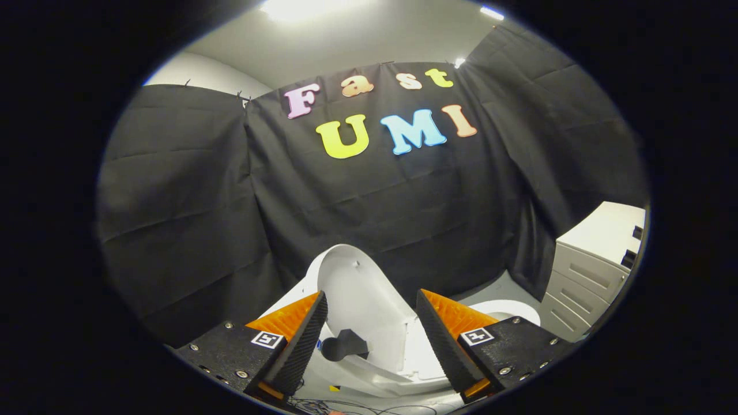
Has the black cloth wall at 230,202 got more than 500mm of space between it and the camera? True or false?

True

Please estimate how far point 276,94 lies from the black cloth wall at 230,202. (Unit: mm) Answer in a sentence.

They're about 1146mm apart.

What distance separates point 436,257 from point 282,238, in mm? Tell me briefly.

About 940mm.

please estimate depth for point 282,238
(Unit: mm) Answer in a sentence.

It's about 1025mm away.

Depth reading at point 256,100, in mm? Answer in a sentence.

The depth is 1113mm.

So how far away from us is point 276,94 in this picture, in mm? Answer in a sentence.

The camera is 1126mm from point 276,94.

